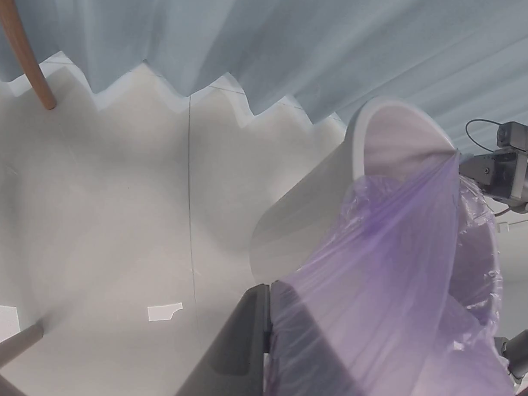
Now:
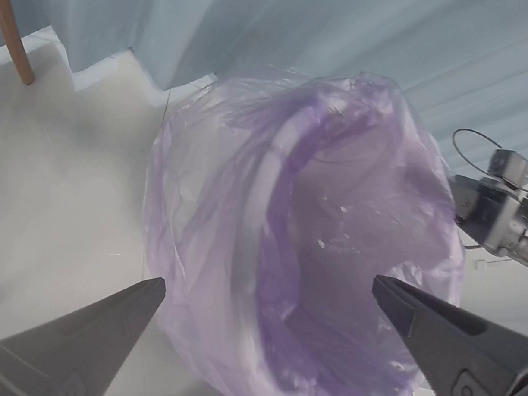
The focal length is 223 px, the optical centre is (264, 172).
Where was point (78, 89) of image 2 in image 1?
[101, 108]
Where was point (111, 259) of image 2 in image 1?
[162, 265]
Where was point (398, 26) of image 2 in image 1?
[403, 7]
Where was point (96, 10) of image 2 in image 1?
[112, 28]
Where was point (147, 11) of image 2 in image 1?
[160, 22]
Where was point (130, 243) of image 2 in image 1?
[177, 246]
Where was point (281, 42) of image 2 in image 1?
[294, 35]
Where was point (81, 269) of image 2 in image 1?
[134, 279]
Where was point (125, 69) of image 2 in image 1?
[143, 81]
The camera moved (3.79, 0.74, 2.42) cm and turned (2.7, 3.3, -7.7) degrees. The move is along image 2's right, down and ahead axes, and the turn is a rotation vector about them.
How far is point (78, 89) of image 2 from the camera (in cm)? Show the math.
In image 1: (101, 108)
Lens distortion: too large to triangulate
Depth by eye: about 36.3 cm
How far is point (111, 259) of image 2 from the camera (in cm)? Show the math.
In image 1: (162, 265)
Lens distortion: too large to triangulate
Depth by eye: about 34.0 cm
